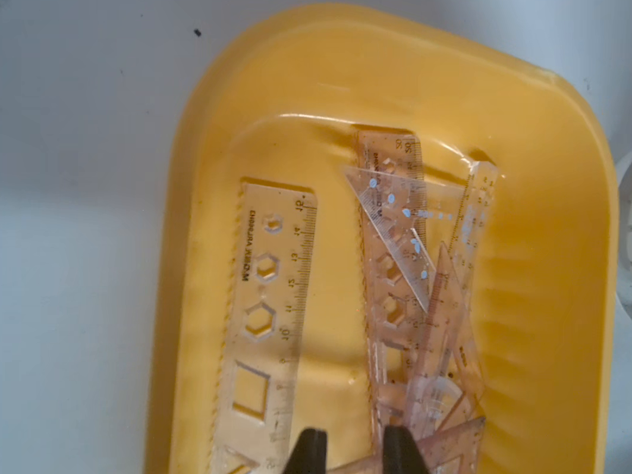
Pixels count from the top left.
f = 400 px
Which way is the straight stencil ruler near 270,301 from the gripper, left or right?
The answer is left.

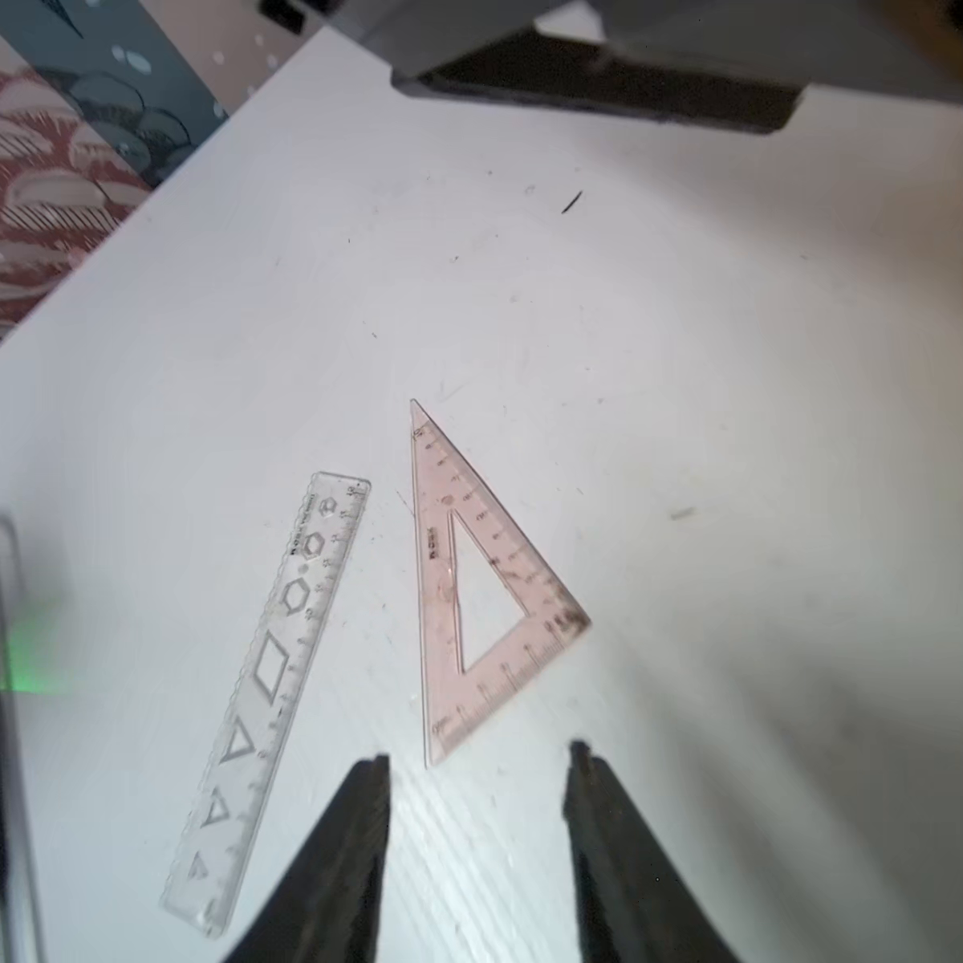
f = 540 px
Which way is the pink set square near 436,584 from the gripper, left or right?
The answer is left.

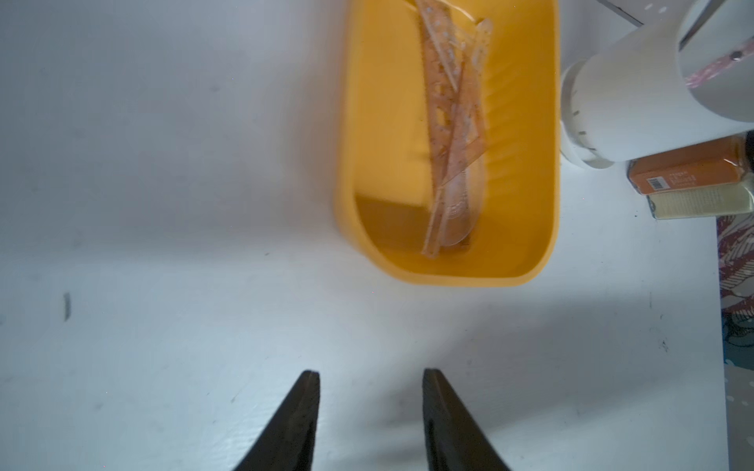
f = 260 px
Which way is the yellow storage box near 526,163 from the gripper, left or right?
The answer is right.

